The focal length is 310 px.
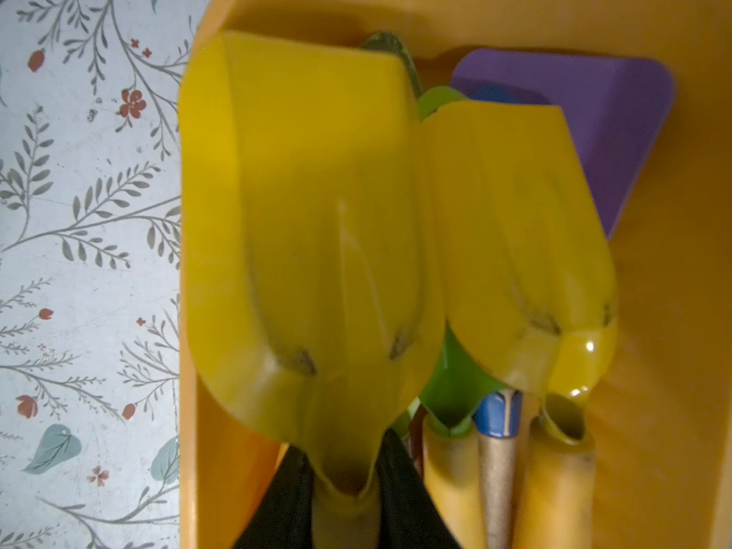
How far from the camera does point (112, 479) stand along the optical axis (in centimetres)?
15.8

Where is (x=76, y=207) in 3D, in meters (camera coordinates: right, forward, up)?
(-0.143, 0.143, 0.031)

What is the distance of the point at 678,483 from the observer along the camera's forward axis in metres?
0.109

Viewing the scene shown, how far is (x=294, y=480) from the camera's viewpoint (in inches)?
2.83

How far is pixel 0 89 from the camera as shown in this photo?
13.6cm

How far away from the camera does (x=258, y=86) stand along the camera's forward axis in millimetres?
68

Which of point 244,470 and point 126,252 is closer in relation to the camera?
point 244,470

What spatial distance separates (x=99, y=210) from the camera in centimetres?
14.4

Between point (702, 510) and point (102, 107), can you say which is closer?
point (702, 510)

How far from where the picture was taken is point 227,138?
0.066 metres

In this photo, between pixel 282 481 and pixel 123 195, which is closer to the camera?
pixel 282 481

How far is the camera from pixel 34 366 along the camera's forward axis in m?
0.150

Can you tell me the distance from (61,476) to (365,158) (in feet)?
0.727

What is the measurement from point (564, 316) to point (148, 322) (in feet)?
0.581

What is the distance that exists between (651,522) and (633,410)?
0.034 m

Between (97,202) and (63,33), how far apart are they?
7.4 centimetres

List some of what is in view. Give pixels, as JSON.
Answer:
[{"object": "yellow shovel", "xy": [303, 213]}]

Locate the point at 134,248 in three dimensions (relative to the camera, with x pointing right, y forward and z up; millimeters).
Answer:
(-115, 147, 12)
